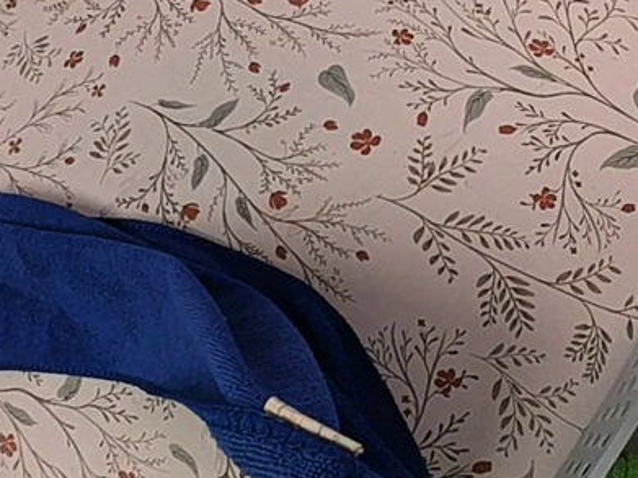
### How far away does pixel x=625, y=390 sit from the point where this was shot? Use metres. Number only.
0.219

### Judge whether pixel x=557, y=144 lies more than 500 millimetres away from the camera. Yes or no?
no

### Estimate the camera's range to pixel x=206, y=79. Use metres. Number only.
0.351

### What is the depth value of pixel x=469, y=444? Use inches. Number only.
10.1

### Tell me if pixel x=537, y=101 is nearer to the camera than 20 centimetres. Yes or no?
no

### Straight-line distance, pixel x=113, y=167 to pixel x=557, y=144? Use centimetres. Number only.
27.4

